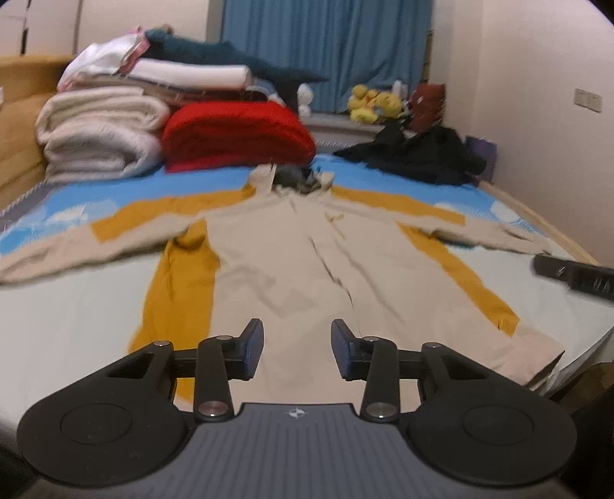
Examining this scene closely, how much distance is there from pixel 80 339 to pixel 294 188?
0.668m

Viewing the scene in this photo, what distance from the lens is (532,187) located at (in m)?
1.165

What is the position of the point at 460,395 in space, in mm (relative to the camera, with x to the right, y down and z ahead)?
(42, 35, 60)

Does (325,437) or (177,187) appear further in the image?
(177,187)

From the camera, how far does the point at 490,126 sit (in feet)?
4.567

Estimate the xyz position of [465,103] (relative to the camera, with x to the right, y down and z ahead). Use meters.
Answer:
(1.107, -1.040, 1.473)

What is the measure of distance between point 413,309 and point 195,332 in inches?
12.98

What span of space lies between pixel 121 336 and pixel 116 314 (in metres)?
0.053

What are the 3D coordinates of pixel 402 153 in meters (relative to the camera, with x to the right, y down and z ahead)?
(0.484, -0.496, 1.223)

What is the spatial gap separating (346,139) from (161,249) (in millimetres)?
1323

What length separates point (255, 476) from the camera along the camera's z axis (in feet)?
0.134

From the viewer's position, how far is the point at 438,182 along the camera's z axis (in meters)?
1.128

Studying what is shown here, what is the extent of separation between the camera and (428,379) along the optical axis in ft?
0.254

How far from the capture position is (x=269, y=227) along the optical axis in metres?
0.612

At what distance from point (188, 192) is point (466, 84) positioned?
1827mm

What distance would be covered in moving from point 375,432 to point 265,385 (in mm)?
285

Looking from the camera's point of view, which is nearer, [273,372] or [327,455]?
[327,455]

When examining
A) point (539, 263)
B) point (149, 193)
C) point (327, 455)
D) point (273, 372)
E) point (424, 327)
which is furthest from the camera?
point (149, 193)

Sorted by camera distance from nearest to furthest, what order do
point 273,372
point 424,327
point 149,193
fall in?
point 273,372 < point 424,327 < point 149,193

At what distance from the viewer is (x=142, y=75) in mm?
844

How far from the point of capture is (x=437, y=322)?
40.5 centimetres

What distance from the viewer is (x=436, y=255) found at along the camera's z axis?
586 millimetres

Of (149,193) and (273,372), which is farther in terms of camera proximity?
(149,193)
